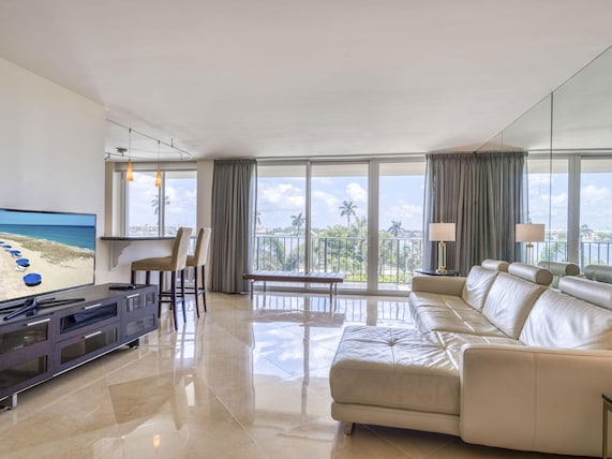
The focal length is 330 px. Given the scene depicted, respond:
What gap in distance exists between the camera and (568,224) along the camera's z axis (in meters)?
2.90

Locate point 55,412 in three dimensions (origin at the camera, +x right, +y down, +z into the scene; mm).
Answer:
(-1558, 1136, 2089)

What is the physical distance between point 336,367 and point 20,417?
1.94 meters

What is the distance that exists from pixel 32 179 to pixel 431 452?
3.60 m

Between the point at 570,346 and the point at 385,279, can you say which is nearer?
the point at 570,346

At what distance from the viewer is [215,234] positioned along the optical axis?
6.08m

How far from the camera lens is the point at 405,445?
1.78 meters

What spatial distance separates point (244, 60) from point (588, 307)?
2.75 m

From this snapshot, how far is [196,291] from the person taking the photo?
174 inches

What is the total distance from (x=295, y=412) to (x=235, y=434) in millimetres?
411

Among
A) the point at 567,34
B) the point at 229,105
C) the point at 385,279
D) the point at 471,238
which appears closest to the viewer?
the point at 567,34

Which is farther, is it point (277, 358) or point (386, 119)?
point (386, 119)

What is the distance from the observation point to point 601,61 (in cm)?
245

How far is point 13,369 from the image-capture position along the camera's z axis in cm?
214

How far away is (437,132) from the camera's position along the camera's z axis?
14.2 ft

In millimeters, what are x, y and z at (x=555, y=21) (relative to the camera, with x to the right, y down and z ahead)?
(1528, -1269, 2030)

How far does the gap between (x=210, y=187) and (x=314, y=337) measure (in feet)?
12.2

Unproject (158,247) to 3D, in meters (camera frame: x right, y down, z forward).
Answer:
(-2.10, 0.25, 4.75)

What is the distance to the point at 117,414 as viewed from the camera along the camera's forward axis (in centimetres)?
206

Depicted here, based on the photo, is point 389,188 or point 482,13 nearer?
point 482,13

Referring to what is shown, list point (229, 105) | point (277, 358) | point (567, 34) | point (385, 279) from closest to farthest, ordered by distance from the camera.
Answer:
1. point (567, 34)
2. point (277, 358)
3. point (229, 105)
4. point (385, 279)

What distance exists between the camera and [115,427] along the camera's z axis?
75.8 inches

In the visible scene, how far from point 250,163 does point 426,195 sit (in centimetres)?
308
